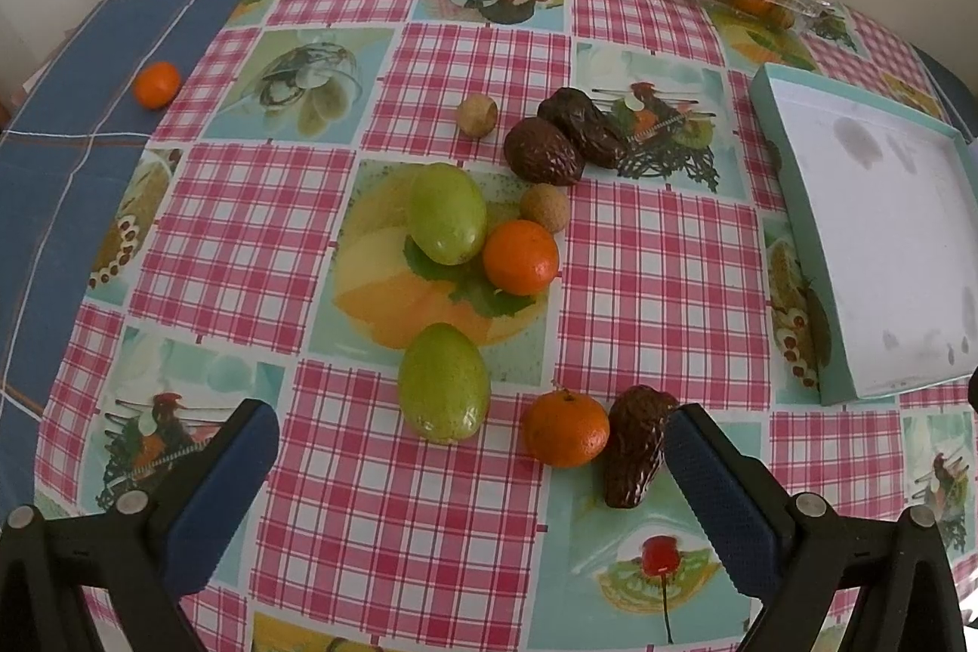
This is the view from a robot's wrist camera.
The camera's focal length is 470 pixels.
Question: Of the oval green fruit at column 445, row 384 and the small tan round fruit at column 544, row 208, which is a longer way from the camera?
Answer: the small tan round fruit

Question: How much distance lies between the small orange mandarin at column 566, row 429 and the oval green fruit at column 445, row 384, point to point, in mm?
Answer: about 52 millimetres

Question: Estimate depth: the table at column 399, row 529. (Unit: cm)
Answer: about 18.0 centimetres

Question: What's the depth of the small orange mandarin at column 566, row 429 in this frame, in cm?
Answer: about 17.4 centimetres

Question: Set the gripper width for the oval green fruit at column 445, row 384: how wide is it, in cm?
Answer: about 3.8 centimetres

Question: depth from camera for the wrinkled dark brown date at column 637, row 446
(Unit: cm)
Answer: about 17.6 centimetres

